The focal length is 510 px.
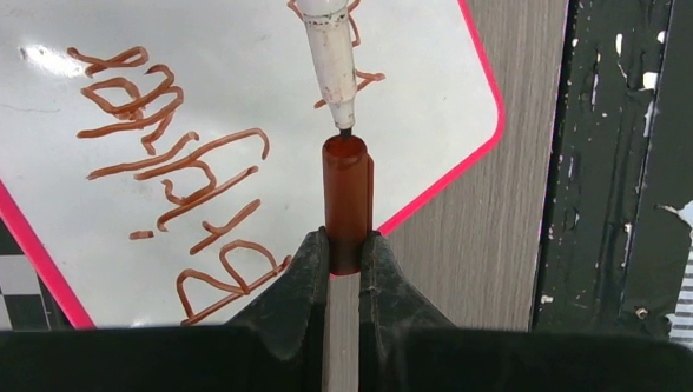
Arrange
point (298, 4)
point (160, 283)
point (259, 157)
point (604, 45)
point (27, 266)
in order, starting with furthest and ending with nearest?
point (27, 266) → point (604, 45) → point (259, 157) → point (160, 283) → point (298, 4)

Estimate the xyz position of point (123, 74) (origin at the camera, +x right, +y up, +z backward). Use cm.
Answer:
(-8.8, 4.8, -20.0)

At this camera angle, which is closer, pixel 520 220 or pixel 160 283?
pixel 160 283

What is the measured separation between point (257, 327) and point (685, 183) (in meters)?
0.385

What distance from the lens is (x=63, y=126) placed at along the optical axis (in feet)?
0.613

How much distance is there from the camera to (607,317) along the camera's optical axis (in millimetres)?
401

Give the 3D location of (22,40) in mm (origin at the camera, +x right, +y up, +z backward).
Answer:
(-116, 56, -180)

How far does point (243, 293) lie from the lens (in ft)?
0.742

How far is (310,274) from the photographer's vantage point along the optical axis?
0.106 m

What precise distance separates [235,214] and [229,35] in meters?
0.080

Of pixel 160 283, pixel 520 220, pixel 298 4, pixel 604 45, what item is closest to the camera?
pixel 298 4

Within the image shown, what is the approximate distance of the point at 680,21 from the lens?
0.333 meters

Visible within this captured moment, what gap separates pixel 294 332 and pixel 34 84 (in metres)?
0.160

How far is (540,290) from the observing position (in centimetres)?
40.5

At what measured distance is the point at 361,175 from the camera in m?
0.122

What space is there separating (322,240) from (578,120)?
29.5 centimetres

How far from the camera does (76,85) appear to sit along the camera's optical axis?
19.0 centimetres

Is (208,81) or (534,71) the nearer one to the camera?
(208,81)

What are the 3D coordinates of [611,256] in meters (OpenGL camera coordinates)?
(0.202, -0.046, -0.387)

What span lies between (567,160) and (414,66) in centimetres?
15.2

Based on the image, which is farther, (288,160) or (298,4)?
(288,160)

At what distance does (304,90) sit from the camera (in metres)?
0.250

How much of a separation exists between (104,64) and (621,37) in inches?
12.70
